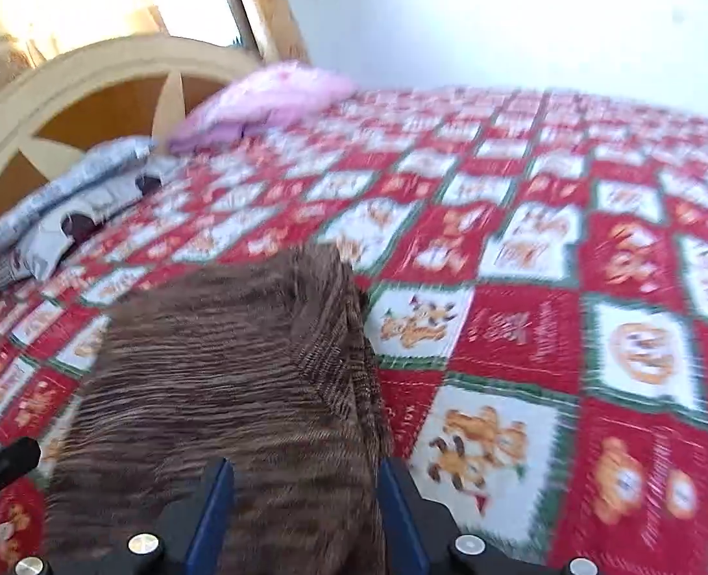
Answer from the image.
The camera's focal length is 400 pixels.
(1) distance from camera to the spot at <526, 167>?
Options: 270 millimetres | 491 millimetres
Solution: 491 millimetres
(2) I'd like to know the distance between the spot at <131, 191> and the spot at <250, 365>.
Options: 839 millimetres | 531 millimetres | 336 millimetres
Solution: 839 millimetres
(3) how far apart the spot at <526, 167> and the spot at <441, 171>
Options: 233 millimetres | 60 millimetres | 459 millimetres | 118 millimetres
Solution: 118 millimetres
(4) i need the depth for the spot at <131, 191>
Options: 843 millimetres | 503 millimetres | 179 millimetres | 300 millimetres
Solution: 843 millimetres
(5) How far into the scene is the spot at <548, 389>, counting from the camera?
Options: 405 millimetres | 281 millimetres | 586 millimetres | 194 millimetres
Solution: 194 millimetres
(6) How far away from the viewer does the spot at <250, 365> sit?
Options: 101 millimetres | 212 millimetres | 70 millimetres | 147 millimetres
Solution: 212 millimetres
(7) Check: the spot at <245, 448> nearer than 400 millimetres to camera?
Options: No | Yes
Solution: Yes
